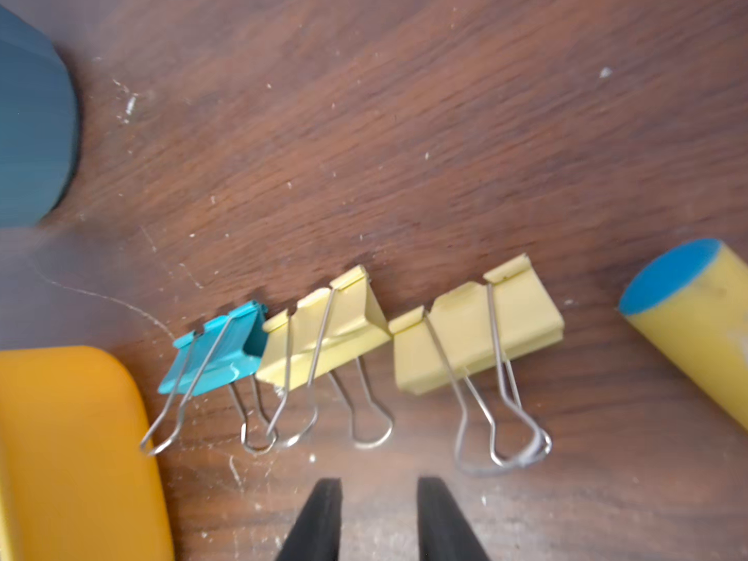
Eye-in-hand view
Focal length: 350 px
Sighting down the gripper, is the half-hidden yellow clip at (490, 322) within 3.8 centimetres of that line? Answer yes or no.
No
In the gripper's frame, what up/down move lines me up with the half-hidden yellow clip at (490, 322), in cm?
Up by 4 centimetres
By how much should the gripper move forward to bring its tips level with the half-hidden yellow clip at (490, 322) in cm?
3 centimetres
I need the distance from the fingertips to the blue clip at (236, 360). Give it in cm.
7 centimetres
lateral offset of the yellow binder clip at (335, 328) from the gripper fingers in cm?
1 centimetre to the left
